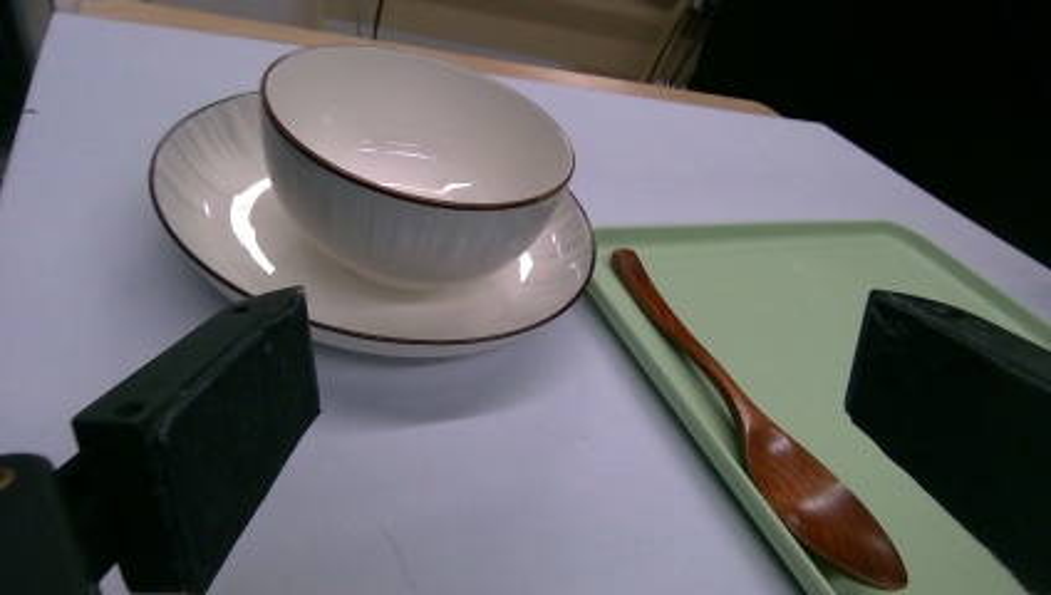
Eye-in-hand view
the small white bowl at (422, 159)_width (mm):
104
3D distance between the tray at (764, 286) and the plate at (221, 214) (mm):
296
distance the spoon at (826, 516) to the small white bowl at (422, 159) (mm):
220
